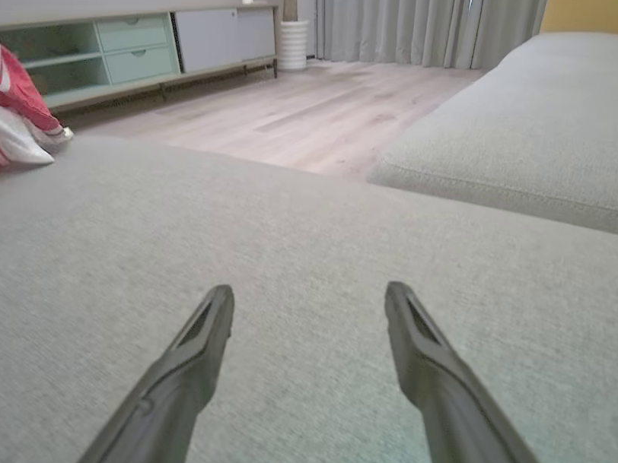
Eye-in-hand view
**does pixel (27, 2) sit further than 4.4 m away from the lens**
No.

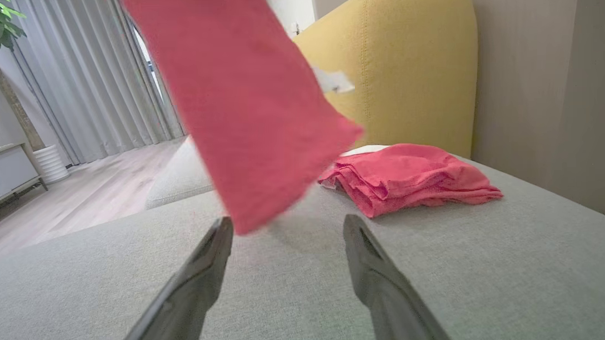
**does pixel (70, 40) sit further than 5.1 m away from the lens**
No.

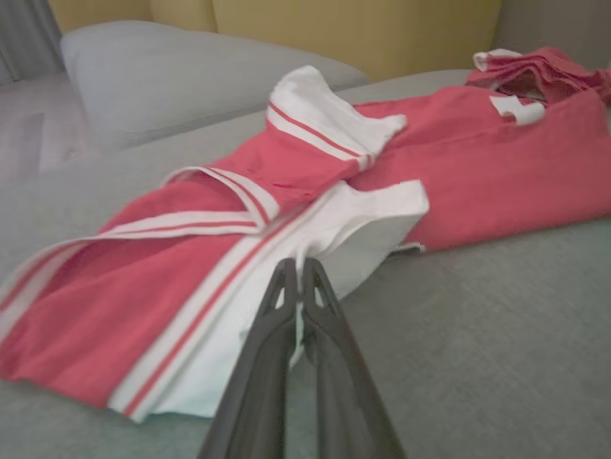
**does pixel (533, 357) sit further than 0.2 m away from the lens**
No.

